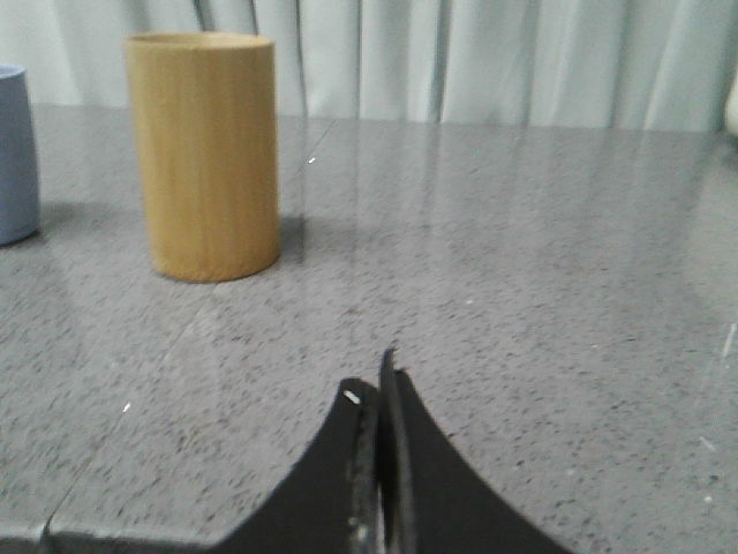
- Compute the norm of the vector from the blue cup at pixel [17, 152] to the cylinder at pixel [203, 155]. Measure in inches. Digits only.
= 5.7
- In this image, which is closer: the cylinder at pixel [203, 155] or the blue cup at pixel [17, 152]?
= cylinder
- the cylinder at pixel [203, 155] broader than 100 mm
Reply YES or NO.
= NO
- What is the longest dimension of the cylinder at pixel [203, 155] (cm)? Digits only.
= 15.3
